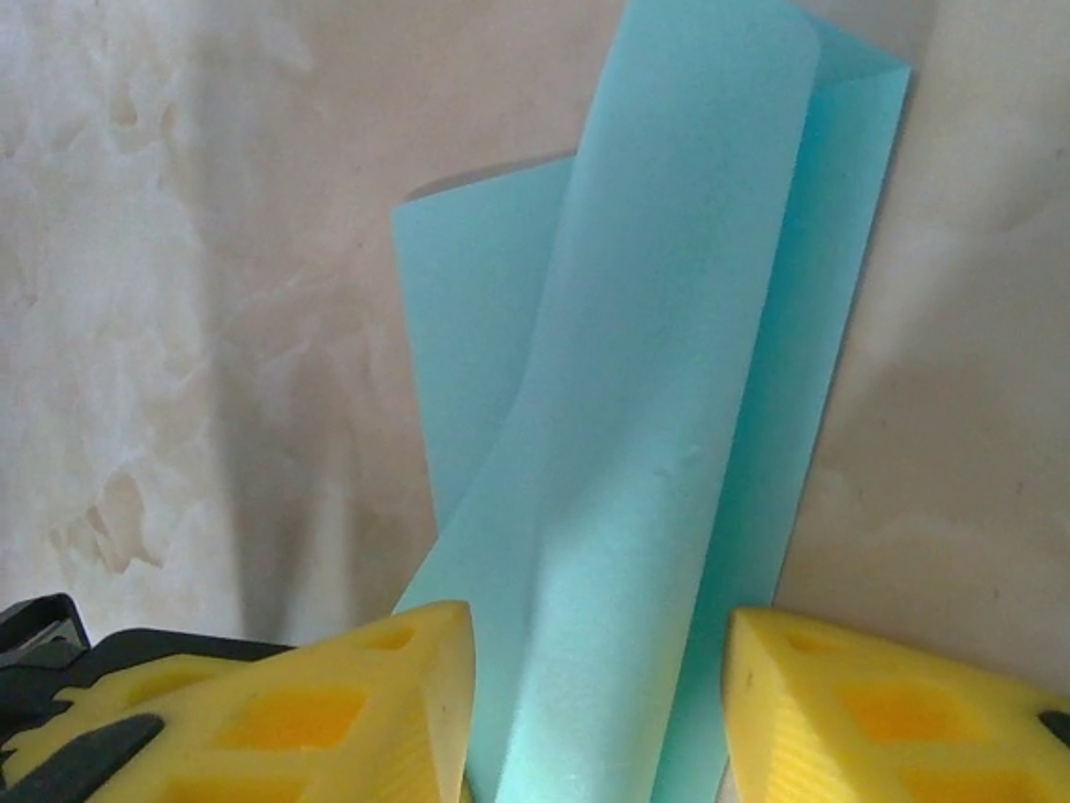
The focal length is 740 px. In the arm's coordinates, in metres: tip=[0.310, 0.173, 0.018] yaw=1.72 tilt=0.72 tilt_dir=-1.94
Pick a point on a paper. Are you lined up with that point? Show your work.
Paper: at (659, 410)
Going straight down, the gripper lands at: (607, 639)
Error right in the picture ≈ 0.008 m
Error up in the picture ≈ 0.030 m
Picture right, in the arm's axes = (cos(yaw), sin(yaw)) = (cos(1.72), sin(1.72)) = (-0.149, 0.989)
Picture up, in the arm's axes = (-sin(yaw), cos(yaw)) = (-0.989, -0.149)
Move = error right × picture right + error up × picture up = 0.008 × (-0.149, 0.989) + 0.030 × (-0.989, -0.149) = (-0.031, 0.003) m
Target = tip + move = (0.310, 0.173) + (-0.031, 0.003) = (0.279, 0.176) m
Distance to move = √((-0.031)² + 0.003²) = 0.031 m
Lined up (within 0.02 m)? 0.031 ≥ 0.02, so no
